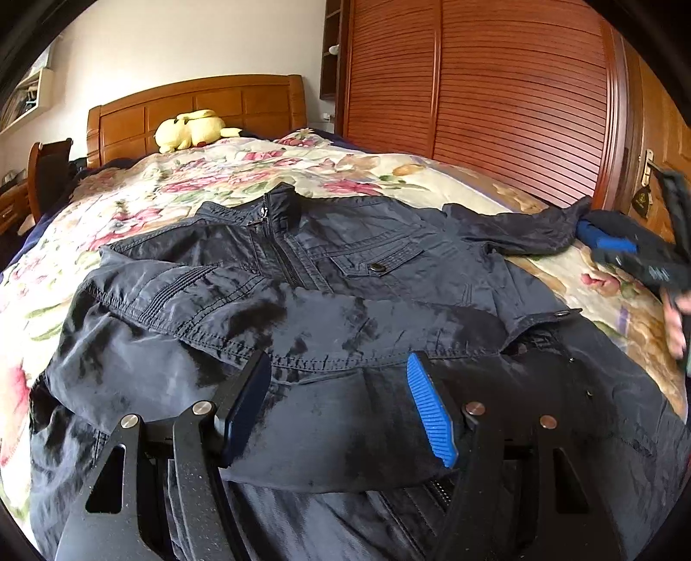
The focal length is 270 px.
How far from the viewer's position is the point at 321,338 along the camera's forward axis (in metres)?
0.184

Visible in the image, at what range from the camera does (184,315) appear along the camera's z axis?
0.565 feet

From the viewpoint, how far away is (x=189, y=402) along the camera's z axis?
0.413 feet

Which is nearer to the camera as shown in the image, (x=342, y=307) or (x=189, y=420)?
(x=189, y=420)

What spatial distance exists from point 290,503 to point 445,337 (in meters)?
0.146

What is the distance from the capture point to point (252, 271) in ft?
0.815

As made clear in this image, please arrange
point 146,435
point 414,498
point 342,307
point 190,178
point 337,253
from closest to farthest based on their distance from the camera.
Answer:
point 146,435 < point 414,498 < point 342,307 < point 337,253 < point 190,178

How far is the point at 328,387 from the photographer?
0.486ft

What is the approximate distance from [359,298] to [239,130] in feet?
4.168

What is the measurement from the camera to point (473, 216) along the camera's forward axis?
0.358 m

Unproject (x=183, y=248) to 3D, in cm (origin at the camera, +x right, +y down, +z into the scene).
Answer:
(-18.1, -4.9, 27.0)

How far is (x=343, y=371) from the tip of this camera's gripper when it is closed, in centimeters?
3.1

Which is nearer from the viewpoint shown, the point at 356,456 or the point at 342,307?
the point at 356,456

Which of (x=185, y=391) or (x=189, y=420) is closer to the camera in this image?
(x=189, y=420)

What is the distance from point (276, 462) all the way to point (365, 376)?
74 millimetres

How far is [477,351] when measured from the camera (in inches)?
6.36

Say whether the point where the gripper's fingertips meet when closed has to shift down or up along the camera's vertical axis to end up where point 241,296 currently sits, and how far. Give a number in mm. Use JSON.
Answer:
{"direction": "up", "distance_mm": 30}

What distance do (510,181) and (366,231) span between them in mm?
626

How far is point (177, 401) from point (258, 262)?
16.7 cm

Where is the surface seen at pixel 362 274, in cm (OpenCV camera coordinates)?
(2.3, -1.6, 26.2)

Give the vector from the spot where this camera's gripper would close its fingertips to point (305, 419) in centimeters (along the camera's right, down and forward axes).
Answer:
(-1.7, 3.3, -0.3)

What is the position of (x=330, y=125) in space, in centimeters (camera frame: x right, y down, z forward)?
(-5.5, -113.8, 158.2)

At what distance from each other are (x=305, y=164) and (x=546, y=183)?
71.5 cm

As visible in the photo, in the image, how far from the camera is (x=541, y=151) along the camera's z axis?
0.502 m

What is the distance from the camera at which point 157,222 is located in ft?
1.267

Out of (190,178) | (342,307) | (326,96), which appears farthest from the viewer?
(326,96)

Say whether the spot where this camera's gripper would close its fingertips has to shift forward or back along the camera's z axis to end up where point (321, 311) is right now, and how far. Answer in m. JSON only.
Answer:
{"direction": "forward", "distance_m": 0.078}
